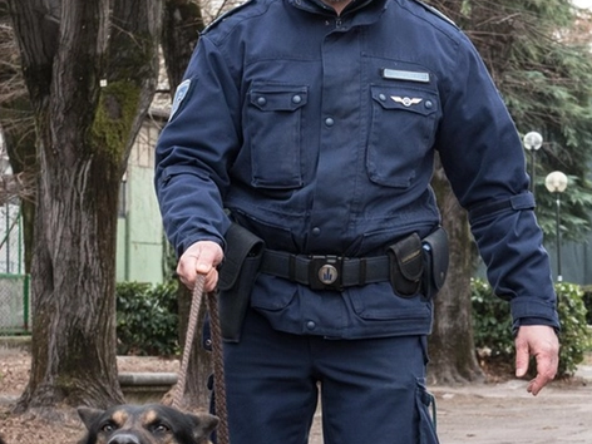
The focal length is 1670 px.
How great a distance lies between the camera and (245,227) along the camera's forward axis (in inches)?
183

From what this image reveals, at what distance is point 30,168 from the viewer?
25.2 meters

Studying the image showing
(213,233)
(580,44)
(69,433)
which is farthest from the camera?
(580,44)

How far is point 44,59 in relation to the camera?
52.9 feet

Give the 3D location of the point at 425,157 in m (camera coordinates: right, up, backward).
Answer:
(0.37, 0.18, -4.74)

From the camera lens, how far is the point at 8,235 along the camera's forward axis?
1579 inches

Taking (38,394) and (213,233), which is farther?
(38,394)

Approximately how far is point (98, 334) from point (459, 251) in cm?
888

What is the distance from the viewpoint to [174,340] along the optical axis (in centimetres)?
2969

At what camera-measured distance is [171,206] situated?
4526 millimetres

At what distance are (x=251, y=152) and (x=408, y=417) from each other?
2.78 ft

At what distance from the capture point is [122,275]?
46.3 metres

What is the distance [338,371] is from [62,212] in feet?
37.9

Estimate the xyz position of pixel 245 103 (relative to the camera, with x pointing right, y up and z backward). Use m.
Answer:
(-0.14, 0.33, -4.68)

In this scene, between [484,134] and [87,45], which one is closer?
[484,134]

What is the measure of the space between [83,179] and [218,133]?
11.3 meters

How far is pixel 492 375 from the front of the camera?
84.2ft

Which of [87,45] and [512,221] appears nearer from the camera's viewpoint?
[512,221]

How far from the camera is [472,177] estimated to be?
4865 mm

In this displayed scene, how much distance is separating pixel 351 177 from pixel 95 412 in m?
0.95

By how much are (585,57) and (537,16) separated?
17840mm

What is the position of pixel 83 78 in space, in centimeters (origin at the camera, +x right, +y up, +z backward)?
(-191, 129, -1557)

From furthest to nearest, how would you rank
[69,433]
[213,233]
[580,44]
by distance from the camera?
1. [580,44]
2. [69,433]
3. [213,233]
